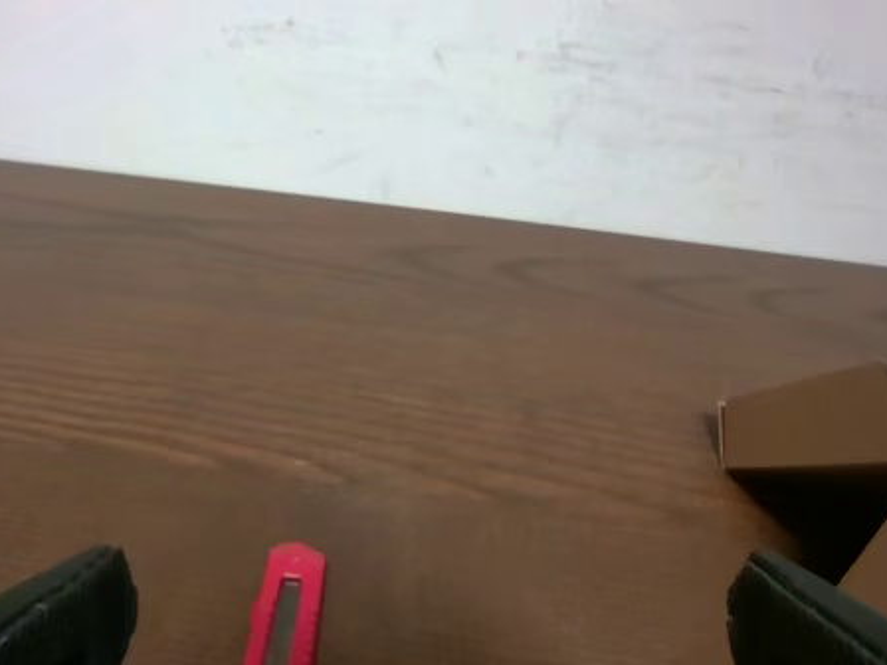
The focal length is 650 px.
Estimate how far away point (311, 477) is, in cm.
31.5
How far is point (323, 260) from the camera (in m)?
0.498
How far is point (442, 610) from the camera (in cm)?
26.3
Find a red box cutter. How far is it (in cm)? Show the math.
Pixel: (284, 662)
Edge pixels: (253, 624), (315, 637)
Size in the image = sqrt((315 - 253)**2 + (637 - 624)**2) = 63 px
True size ~ 2.4 cm
Distance from the camera = focal length * true size / size in the image = 650 * 2.4 / 63 = 24.8 cm
